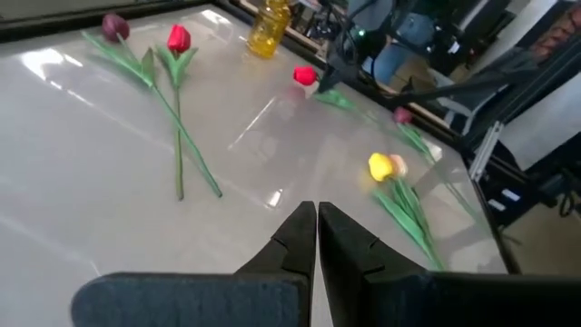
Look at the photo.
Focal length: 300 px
**Starting at the leaf at x=148, y=68 in the picture, would you move down or up to reach the thin green stem at x=202, y=166?**
down

**Relative to the red tulip at x=178, y=41, where is the leaf at x=148, y=68 along the camera's left/right, up/down and forward/back axes? I need it in mm.**
17 left, then 61 down, then 58 back

**Tell me: right or left, which way does the thin green stem at x=202, y=166 have to move to be centred across the width of the photo?**
right

**Can you tell me whether moving the gripper 290mm forward would bring its fingertips beyond the thin green stem at x=202, y=166? True or false?**
true

